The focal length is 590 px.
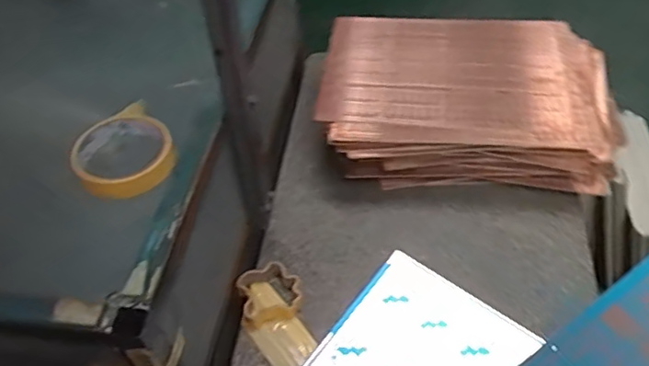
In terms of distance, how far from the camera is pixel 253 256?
74.8cm

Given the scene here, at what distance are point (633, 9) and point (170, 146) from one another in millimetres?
1673

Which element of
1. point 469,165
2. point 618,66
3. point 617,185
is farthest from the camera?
point 618,66

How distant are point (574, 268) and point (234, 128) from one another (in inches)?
17.22

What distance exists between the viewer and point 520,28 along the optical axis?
873mm

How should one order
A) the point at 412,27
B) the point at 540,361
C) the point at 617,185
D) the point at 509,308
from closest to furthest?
the point at 540,361 → the point at 509,308 → the point at 412,27 → the point at 617,185

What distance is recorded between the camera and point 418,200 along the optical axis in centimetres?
79.9

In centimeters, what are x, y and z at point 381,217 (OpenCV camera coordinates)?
(7.5, 4.6, 78.3)

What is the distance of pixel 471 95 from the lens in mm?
783

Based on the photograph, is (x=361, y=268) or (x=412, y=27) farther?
(x=412, y=27)

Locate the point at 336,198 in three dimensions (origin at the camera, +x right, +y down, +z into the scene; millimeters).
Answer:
(17, 20, 795)

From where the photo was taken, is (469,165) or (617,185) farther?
(617,185)

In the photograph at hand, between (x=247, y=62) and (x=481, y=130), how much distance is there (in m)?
0.303

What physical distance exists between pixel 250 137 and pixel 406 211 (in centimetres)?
25.6

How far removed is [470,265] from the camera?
0.732 meters

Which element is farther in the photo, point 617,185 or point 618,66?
point 618,66

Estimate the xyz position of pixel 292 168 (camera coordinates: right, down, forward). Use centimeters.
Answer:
(-4.6, -2.1, 85.9)

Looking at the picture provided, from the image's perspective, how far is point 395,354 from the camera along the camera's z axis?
654 mm

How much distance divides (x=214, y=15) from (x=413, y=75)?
33.9cm

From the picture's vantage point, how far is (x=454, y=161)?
76.9cm

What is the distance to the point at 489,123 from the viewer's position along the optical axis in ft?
2.464

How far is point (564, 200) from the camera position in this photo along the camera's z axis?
2.571ft

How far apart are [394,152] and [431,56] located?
174 millimetres
